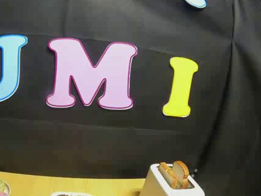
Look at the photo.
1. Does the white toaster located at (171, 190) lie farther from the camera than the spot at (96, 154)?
no
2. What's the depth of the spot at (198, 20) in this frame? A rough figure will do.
The spot at (198, 20) sits about 100 cm away.
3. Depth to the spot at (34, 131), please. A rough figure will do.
Maybe 76 cm.
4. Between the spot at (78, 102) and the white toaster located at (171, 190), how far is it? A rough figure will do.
Estimated: 53 cm.
